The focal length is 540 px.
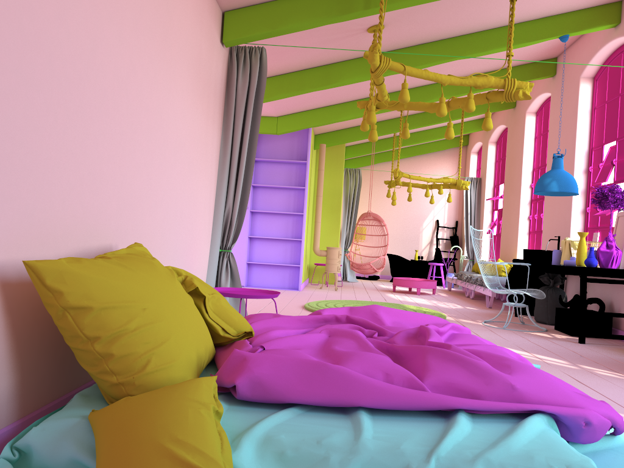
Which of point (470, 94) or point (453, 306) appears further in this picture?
point (453, 306)

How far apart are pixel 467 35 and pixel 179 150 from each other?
4.51 m

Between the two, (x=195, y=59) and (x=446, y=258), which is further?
(x=446, y=258)

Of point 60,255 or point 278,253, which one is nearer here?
point 60,255

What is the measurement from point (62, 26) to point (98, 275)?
3.55ft

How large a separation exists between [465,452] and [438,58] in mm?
5910

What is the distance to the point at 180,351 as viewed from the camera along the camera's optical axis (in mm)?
2129

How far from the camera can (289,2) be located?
16.0ft

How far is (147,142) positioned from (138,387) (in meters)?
1.80

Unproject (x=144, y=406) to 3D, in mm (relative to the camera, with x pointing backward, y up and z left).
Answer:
(-1754, -538, 545)

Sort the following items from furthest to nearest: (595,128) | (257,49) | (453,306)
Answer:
(453,306)
(595,128)
(257,49)

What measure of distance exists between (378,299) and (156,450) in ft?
25.5

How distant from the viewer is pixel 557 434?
2.14 m

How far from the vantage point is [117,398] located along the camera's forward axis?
79.3 inches

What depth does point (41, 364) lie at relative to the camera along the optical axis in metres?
2.28

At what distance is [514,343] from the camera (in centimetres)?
548

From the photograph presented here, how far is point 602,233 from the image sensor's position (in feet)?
23.8

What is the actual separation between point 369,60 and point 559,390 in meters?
3.14

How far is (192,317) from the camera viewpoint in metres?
2.36

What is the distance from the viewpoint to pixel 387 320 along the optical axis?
3472mm

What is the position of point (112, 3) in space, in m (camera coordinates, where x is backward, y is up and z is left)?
(-2.72, 1.19, 1.00)

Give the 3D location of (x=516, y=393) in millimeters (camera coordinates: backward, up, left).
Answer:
(-2214, -627, -838)

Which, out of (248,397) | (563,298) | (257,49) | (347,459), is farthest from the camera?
(563,298)
